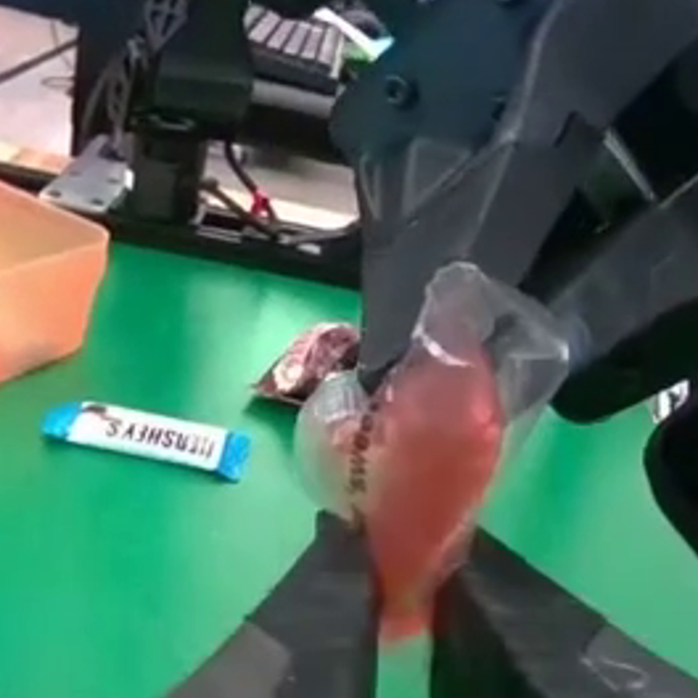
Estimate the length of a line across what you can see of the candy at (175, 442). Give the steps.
Real span ≈ 9.6 cm
Edge pixels: (51, 413), (247, 459)
Apparent span = √((247 - 51)² + (459 - 413)²) = 201 px
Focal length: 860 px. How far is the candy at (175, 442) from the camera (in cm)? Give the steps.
Distance from the camera = focal length × real span / apparent span = 860 × 9.6 / 201 = 41.1 cm
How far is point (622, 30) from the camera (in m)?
0.118
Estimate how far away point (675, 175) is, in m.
0.143
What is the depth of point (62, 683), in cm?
28.5
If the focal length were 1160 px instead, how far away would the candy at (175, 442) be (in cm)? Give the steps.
Distance from the camera = focal length × real span / apparent span = 1160 × 9.6 / 201 = 55.4 cm
